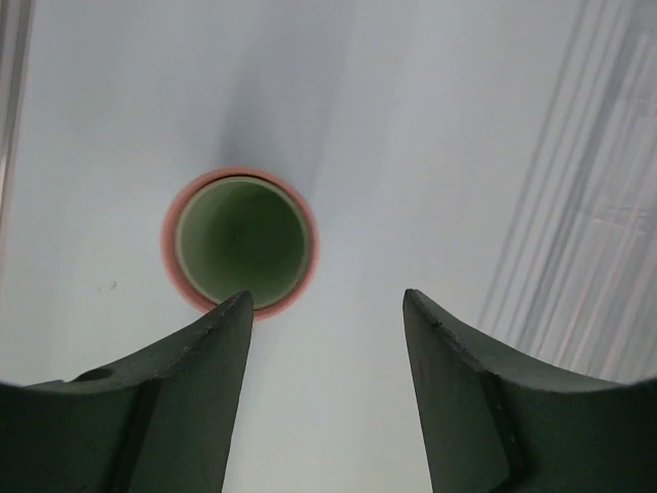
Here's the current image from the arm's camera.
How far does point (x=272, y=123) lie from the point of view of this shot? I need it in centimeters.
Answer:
That's 35.8 cm.
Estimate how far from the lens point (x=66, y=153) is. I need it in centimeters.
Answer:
35.5 cm.
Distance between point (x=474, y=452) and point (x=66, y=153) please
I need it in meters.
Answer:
Close to 0.404 m.
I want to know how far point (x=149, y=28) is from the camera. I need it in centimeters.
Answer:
Estimated at 34.0 cm.
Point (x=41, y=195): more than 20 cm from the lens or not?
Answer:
Yes
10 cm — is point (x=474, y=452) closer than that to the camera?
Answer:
Yes
